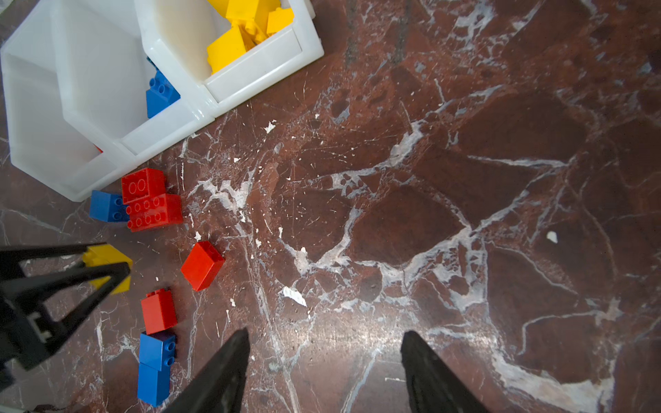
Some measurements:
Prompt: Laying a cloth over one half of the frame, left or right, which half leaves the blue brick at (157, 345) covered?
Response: left

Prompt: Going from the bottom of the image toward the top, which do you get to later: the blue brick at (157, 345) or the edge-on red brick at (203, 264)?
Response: the edge-on red brick

